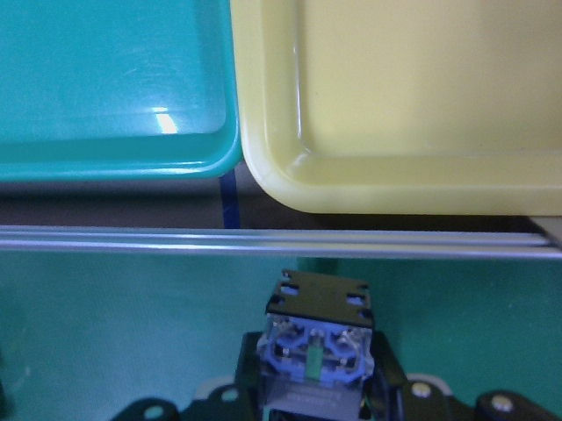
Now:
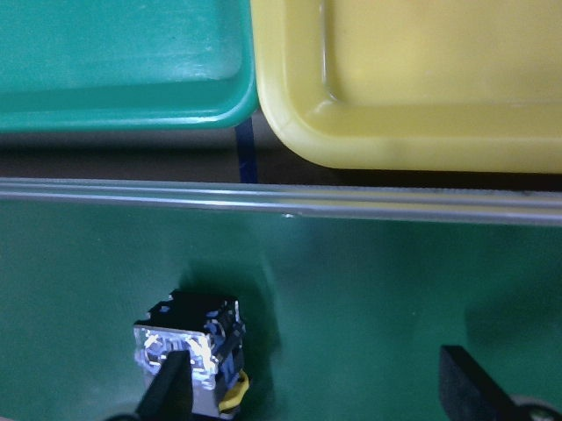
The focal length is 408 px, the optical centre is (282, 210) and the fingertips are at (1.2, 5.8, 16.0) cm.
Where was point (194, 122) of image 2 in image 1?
[184, 173]
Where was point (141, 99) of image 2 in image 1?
[133, 151]
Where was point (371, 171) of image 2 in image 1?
[343, 215]
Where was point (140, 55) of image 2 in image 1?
[131, 112]
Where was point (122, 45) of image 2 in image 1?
[114, 102]
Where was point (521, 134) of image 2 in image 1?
[468, 183]
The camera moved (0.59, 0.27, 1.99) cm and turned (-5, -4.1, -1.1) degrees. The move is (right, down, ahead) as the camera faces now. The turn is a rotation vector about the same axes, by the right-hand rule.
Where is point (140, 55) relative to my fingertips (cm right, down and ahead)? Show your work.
In image 1: (131, 112)
Lens distortion: small
Corrected for the turn = (131, 112) rotated by (5, 4.1, 1.1) degrees = (162, 74)
Disparity in x = 162 - 140 = 22 px
Pixels from centre = 162 - 282 = -120 px
Depth = (focal length × move right - pixels from centre × move ahead) / disparity = (408 × 0.59 - (-120) × 1.99) / 22 = (240.72 - (-238.8)) / 22 = 479.52 / 22 = 21.8 cm
Right of the camera = (x - centre x) × depth / focal length = (140 - 282) × 21.8 / 408 = -7.6 cm
Down from the camera = (y - centre y) × depth / focal length = (55 - 210) × 21.8 / 408 = -8.3 cm
From the fingertips = (right, down, depth) - fingertips = (-7.6, -8.3, 21.8) - (1.2, 5.8, 16.0) = (-8.8, -14.1, 5.8) cm
Between the fingers? no
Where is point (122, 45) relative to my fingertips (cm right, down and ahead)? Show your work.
In image 1: (114, 102)
Lens distortion: small
Corrected for the turn = (114, 102) rotated by (5, 4.1, 1.1) degrees = (146, 63)
Disparity in x = 146 - 122 = 24 px
Pixels from centre = 146 - 282 = -136 px
Depth = (focal length × move right - pixels from centre × move ahead) / disparity = (408 × 0.59 - (-136) × 1.99) / 24 = (240.72 - (-270.64)) / 24 = 511.36 / 24 = 21.3 cm
Right of the camera = (x - centre x) × depth / focal length = (122 - 282) × 21.3 / 408 = -8.4 cm
Down from the camera = (y - centre y) × depth / focal length = (45 - 210) × 21.3 / 408 = -8.6 cm
From the fingertips = (right, down, depth) - fingertips = (-8.4, -8.6, 21.3) - (1.2, 5.8, 16.0) = (-9.6, -14.4, 5.3) cm
Between the fingers? no
